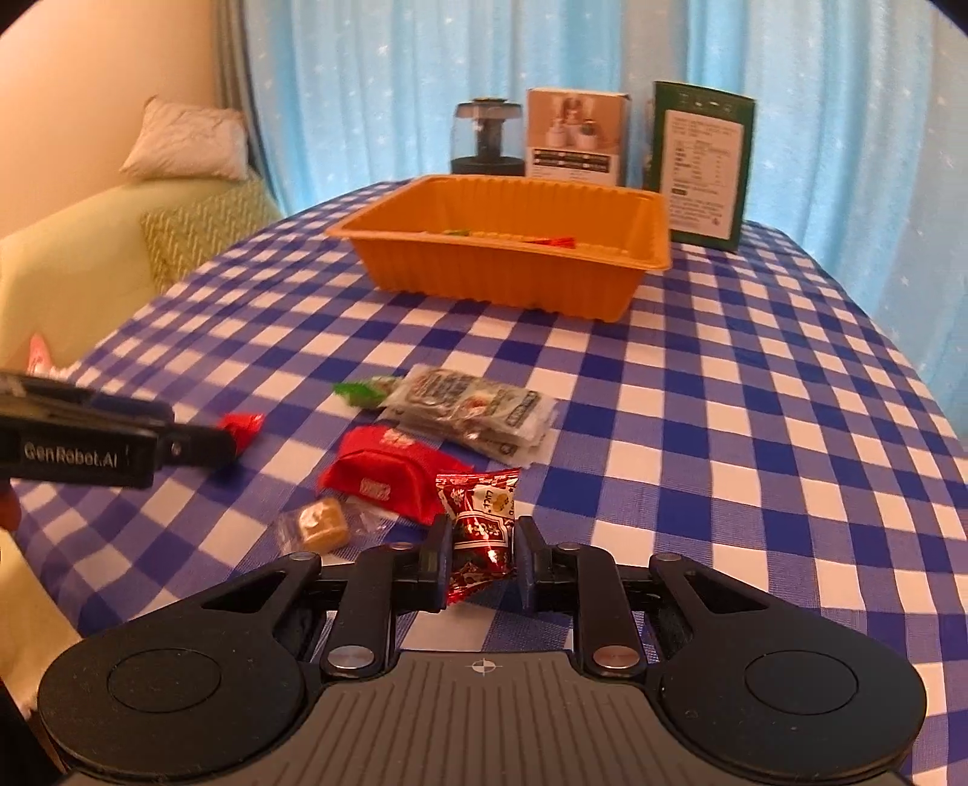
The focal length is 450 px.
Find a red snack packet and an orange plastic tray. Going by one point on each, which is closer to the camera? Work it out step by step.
Red snack packet: at (381, 465), depth ≈ 19.2 cm
Orange plastic tray: at (620, 227), depth ≈ 43.3 cm
Comparison: 19.2 < 43.3
Answer: red snack packet
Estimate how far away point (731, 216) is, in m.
0.45
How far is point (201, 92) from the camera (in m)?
1.13
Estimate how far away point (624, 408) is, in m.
0.26
